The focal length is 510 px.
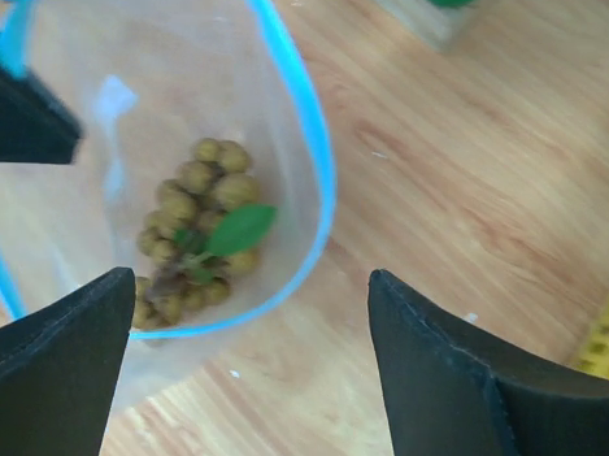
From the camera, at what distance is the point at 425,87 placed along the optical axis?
1.451 feet

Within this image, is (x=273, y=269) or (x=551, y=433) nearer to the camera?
(x=551, y=433)

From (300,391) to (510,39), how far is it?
1.141ft

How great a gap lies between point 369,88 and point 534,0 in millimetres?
164

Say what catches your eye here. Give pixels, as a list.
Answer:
- teal-blue zipper (316, 161)

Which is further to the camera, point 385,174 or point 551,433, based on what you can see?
point 385,174

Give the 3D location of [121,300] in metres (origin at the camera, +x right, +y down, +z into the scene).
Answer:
(-0.050, 0.020, 0.136)

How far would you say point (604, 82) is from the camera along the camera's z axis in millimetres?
431

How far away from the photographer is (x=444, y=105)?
0.438 m

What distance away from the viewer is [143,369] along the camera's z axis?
0.416 m

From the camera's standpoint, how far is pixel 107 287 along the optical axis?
4.92 inches

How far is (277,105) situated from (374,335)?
1.091 ft

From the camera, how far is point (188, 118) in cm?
45.3

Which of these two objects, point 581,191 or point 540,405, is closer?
point 540,405

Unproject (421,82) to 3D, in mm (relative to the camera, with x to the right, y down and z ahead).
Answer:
(101, -127, 443)

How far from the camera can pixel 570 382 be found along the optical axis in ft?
0.237

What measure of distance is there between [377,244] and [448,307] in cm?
7.4

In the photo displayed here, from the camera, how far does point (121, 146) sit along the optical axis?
1.484 feet
